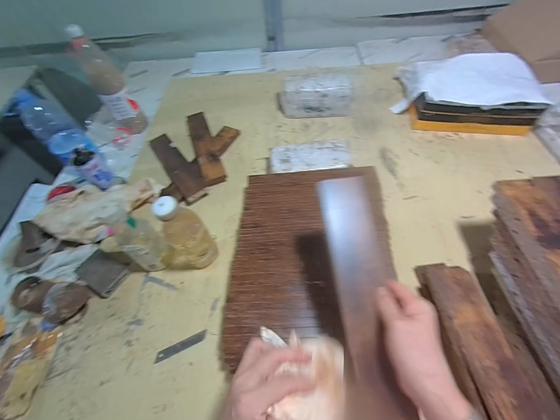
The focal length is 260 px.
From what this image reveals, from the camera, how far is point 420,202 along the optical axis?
63.0 cm

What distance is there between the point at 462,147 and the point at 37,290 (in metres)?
1.08

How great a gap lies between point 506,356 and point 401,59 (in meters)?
1.04

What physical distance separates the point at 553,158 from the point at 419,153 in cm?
32.8

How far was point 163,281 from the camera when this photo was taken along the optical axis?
557 millimetres

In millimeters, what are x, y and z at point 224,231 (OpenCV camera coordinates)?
(-133, 52, 614)

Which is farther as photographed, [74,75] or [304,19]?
[74,75]

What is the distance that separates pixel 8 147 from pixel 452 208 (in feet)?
6.32

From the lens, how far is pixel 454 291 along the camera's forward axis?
1.420ft

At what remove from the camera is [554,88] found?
898mm

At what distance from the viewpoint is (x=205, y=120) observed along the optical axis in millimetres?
833

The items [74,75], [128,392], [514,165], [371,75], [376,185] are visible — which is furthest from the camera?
[74,75]

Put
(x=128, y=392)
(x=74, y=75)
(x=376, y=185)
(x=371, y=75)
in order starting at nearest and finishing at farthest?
1. (x=128, y=392)
2. (x=376, y=185)
3. (x=371, y=75)
4. (x=74, y=75)

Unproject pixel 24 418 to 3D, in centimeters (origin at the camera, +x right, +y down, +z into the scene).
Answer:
(-44.9, 36.5, 45.0)

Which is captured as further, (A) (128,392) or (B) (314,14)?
(B) (314,14)

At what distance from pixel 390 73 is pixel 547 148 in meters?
0.52

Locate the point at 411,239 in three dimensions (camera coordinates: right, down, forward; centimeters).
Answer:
(29.3, 6.7, 57.1)

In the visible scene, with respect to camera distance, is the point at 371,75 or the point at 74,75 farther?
the point at 74,75

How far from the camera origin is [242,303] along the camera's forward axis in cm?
46.0

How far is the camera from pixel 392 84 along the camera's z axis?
0.91 metres

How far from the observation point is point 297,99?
776 mm

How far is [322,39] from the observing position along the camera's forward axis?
110.6 cm

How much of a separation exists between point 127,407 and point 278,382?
0.34 m
